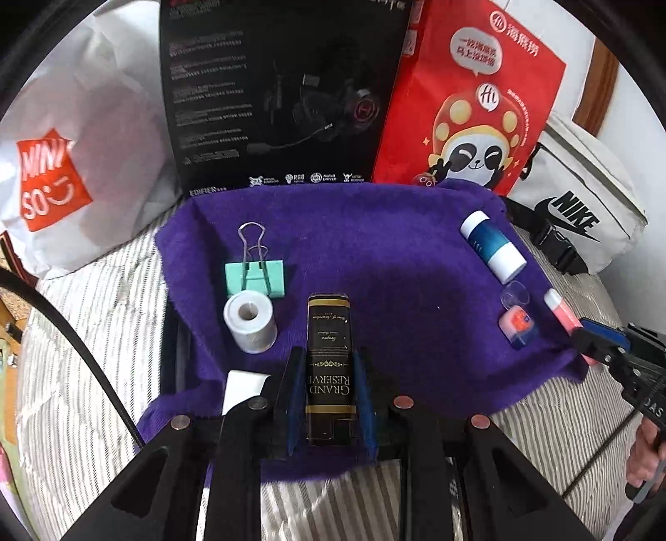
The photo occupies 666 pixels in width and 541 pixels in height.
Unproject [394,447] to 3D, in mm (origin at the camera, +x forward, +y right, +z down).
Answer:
(66, 20, 49)

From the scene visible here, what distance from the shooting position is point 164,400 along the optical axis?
101mm

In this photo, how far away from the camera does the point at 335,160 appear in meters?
0.239

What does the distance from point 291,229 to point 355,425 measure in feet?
0.542

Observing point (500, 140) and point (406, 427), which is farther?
point (500, 140)

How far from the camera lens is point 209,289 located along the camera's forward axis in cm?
15.2

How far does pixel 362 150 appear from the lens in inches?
9.24

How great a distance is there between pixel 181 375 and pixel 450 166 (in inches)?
12.30

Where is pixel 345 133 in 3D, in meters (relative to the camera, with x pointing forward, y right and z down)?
(0.215, 0.016, -0.151)

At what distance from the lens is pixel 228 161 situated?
8.24 inches

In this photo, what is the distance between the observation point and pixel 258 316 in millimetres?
140

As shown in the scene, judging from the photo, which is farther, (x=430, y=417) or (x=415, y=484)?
(x=430, y=417)

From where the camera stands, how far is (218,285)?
0.163m

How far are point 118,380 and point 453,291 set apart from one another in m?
0.281

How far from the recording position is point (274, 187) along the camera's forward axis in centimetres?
20.3

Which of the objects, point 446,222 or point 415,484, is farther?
point 446,222

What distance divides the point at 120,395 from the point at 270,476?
121 mm

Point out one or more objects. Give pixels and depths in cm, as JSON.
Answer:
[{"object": "green binder clip", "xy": [255, 273], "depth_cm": 17.1}, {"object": "black lighter", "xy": [329, 358], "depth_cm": 11.8}, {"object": "purple towel", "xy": [375, 250], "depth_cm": 21.9}, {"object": "tape roll", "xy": [251, 321], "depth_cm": 13.8}, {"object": "white charger", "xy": [244, 389], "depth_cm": 11.9}]
